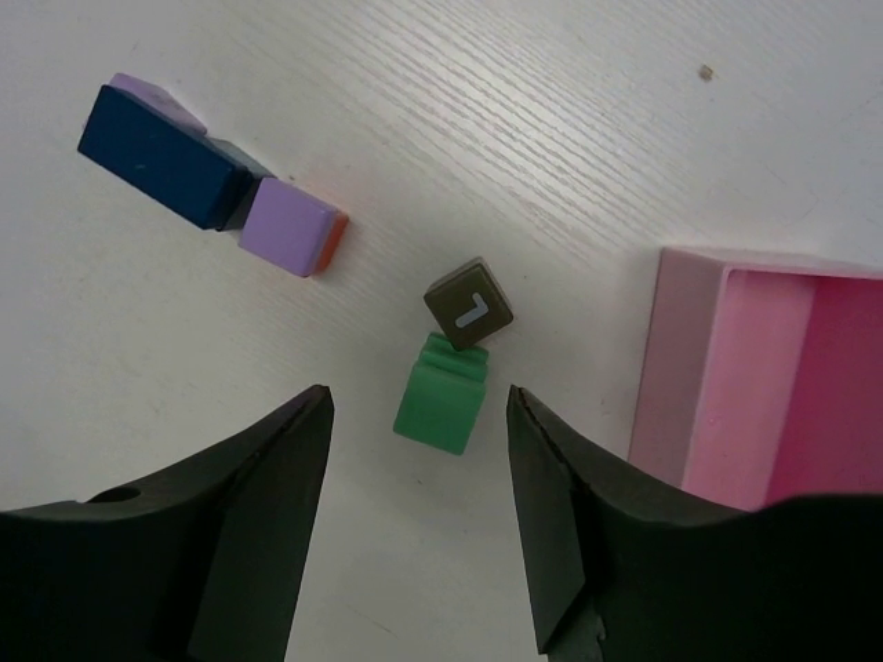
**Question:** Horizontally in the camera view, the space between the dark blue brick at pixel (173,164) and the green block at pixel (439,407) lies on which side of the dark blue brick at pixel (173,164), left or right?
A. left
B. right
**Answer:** B.

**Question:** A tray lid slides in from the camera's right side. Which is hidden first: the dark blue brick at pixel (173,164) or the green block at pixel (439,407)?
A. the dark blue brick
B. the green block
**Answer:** B.

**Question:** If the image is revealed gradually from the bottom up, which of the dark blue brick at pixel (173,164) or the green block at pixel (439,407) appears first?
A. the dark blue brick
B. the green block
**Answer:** B.

